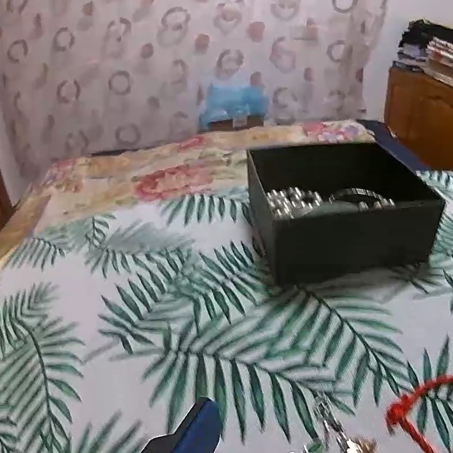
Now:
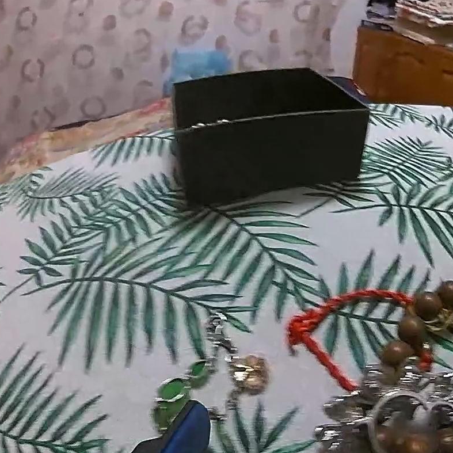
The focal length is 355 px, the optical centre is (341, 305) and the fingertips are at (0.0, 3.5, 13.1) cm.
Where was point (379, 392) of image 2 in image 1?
out of view
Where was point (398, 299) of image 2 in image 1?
out of view
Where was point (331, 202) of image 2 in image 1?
[408, 287]
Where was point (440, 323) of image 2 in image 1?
out of view
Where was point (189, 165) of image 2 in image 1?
[282, 249]
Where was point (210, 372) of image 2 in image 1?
[324, 450]
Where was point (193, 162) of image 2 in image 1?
[286, 247]
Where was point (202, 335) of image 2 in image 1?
[311, 416]
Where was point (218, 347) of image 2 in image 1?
[327, 427]
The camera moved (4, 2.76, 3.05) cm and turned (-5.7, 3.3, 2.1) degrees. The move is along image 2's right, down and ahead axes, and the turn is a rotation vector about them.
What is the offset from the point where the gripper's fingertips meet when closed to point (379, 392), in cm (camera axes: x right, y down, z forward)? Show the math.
Same point in image 1: out of view, so can't triangulate
Depth ≈ 12.5 cm
Right of the camera = (x - centre x) × depth / focal length = (379 - 341) × 12.5 / 355 = 1.3 cm
Down from the camera = (y - centre y) × depth / focal length = (392 - 305) × 12.5 / 355 = 3.1 cm
Offset = (right, down, depth) - fingertips = (1.3, 3.1, 12.5) - (0.0, 3.5, 13.1) = (1.3, -0.4, -0.6) cm
If I closed now, would that point be between the fingertips? yes
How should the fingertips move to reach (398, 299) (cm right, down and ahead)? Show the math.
Same point in image 1: out of view, so can't triangulate
Depth ≈ 17.9 cm
Right of the camera = (x - centre x) × depth / focal length = (398 - 341) × 17.9 / 355 = 2.9 cm
Down from the camera = (y - centre y) × depth / focal length = (299 - 305) × 17.9 / 355 = -0.3 cm
Offset = (right, down, depth) - fingertips = (2.9, -0.3, 17.9) - (0.0, 3.5, 13.1) = (2.9, -3.8, 4.8) cm
If I closed now, would that point be between the fingertips? no
